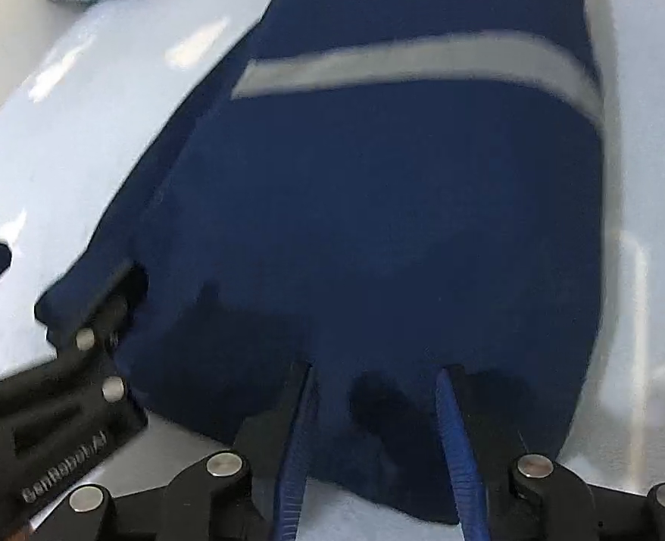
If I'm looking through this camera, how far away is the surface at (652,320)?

15 centimetres

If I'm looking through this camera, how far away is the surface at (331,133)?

20 centimetres

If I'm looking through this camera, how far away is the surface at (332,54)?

22 centimetres

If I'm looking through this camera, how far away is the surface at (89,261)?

23 centimetres

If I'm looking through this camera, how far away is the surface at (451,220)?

16 centimetres

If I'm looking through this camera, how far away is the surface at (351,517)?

16 centimetres

